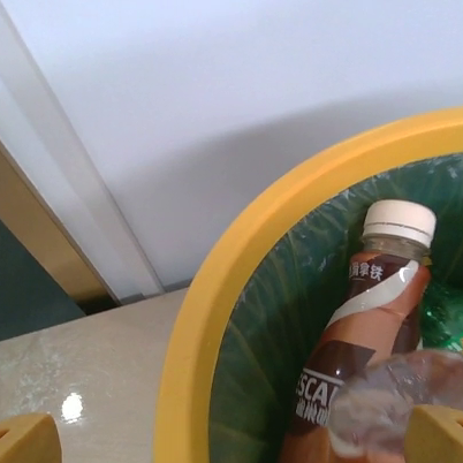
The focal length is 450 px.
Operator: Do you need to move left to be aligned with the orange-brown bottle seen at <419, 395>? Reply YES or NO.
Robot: NO
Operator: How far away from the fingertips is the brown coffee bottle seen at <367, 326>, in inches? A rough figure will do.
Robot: 5 inches
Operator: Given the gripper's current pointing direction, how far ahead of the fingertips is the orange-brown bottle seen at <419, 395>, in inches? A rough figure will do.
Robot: 2 inches
